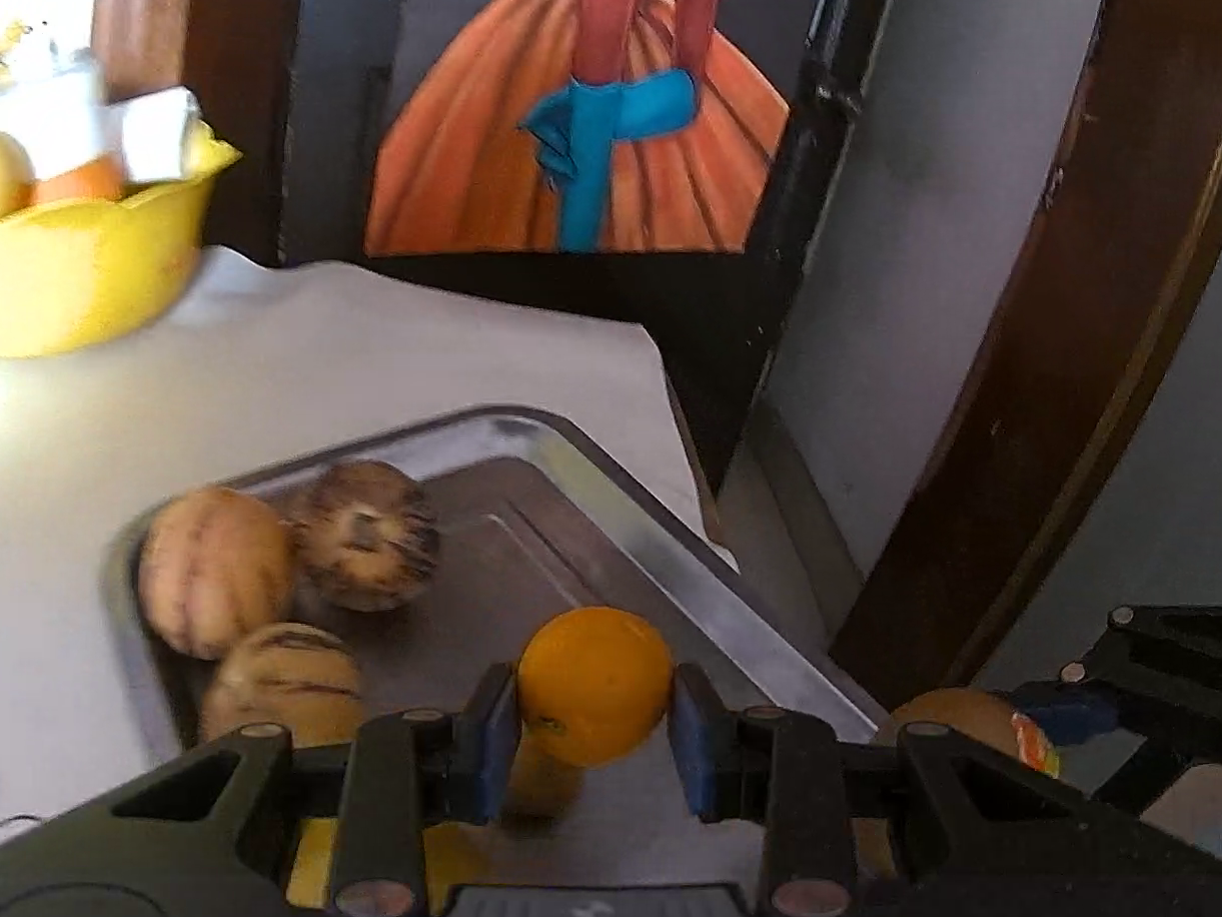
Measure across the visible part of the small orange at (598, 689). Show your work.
True size: about 3.1 cm
Edges: (561, 615), (629, 751)
Size in the image = sqrt((629 - 561)^2 + (751 - 615)^2) = 152 px
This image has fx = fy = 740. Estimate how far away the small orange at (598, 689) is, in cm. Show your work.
Depth = focal length * true size / size in the image = 740 * 3.1 / 152 = 15.1 cm
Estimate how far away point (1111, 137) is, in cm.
57.3
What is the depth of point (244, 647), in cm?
17.6
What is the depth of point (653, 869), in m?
0.188
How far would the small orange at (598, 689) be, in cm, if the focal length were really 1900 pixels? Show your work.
Depth = focal length * true size / size in the image = 1900 * 3.1 / 152 = 38.8 cm
